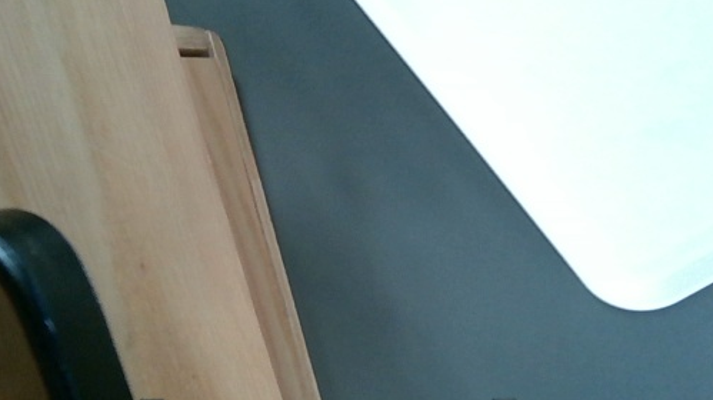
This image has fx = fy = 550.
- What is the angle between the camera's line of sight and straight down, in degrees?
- Roughly 24 deg
